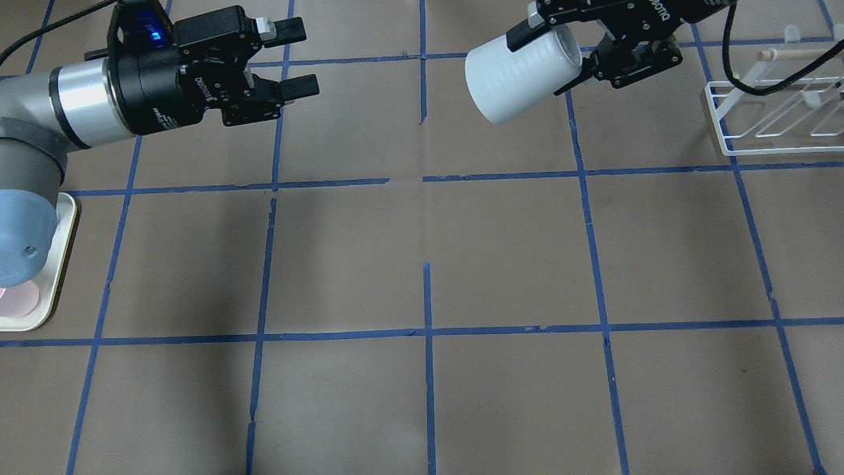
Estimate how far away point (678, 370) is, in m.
0.746
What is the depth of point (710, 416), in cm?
72.1
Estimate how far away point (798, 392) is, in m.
0.727
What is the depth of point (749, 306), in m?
0.775
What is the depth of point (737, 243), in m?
0.814
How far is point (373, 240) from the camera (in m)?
0.843
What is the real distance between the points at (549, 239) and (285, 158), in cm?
43.9
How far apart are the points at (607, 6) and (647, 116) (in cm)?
53.9
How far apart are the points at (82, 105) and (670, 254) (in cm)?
75.9
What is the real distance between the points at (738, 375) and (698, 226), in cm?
21.3
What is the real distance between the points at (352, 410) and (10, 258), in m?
0.468
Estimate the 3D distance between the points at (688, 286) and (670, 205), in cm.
12.3
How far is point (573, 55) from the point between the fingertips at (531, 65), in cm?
3.6
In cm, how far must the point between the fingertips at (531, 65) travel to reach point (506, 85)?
3.9
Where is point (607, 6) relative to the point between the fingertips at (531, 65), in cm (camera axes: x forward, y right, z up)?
-7.2, 4.2, 2.9
